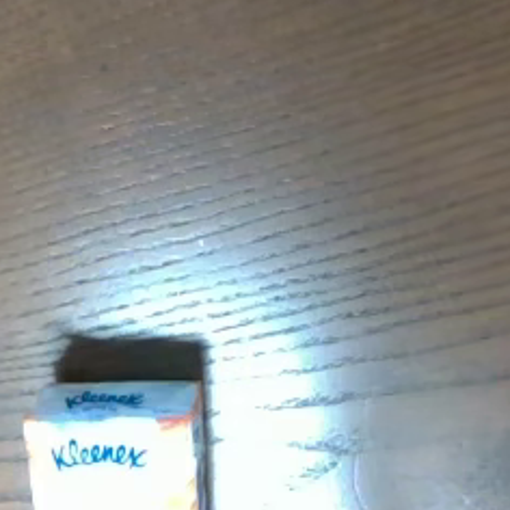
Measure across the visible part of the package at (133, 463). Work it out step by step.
Actual span: about 5.2 cm
Opposite edges: (31, 463), (202, 463)
Apparent span = 202 - 31 = 171 px
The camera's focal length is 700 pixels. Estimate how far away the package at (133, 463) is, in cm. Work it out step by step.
Distance from the camera = focal length * actual span / apparent span = 700 * 5.2 / 171 = 21.3 cm
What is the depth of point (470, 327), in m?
0.212
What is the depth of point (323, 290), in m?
0.217
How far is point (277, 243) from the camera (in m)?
0.218
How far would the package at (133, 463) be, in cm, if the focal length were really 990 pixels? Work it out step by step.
Distance from the camera = focal length * actual span / apparent span = 990 * 5.2 / 171 = 30.1 cm
